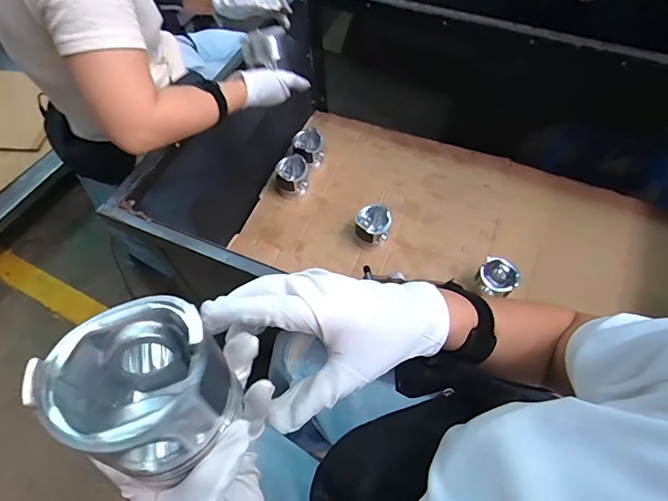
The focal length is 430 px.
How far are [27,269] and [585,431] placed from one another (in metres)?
1.54

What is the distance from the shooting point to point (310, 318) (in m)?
0.29

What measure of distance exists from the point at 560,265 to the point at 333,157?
0.63 meters

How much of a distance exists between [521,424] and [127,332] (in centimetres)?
25.0

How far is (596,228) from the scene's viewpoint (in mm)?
1041

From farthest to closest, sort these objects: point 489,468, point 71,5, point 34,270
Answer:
point 34,270 > point 71,5 > point 489,468

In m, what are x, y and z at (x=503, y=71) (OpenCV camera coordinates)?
(0.380, -0.403, 0.977)

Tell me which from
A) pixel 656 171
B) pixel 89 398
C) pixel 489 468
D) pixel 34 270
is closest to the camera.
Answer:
pixel 89 398

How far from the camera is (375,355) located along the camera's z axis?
0.30 metres

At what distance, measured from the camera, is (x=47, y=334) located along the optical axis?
125.6 centimetres

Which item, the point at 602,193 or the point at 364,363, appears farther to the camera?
the point at 602,193

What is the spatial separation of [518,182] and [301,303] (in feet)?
3.01

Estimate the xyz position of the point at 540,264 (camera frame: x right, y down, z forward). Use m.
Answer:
(0.517, 0.035, 1.085)

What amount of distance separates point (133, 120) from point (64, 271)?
3.226ft

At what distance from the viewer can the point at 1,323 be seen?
4.147 ft

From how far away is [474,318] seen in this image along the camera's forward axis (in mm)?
357

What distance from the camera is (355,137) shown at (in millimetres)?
1206

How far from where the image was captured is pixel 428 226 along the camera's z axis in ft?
3.50

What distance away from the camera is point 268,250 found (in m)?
1.04

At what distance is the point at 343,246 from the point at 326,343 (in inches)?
29.28

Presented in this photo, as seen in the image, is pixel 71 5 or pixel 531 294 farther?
pixel 531 294

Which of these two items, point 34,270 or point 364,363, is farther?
point 34,270

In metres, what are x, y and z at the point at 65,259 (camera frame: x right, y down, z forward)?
(-0.838, 0.027, 1.358)
